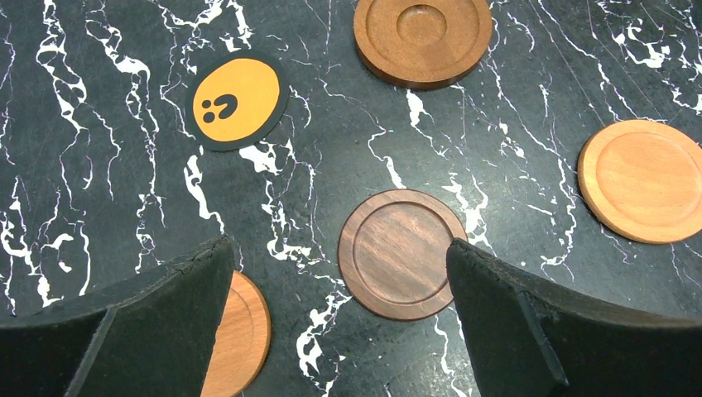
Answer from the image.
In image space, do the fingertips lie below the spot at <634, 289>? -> No.
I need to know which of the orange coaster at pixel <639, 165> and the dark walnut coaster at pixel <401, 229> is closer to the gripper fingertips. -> dark walnut coaster
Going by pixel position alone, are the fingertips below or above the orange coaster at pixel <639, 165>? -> Below.
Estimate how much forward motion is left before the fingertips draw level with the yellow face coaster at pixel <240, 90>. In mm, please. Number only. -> 169
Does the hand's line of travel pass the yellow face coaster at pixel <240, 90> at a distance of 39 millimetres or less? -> No.
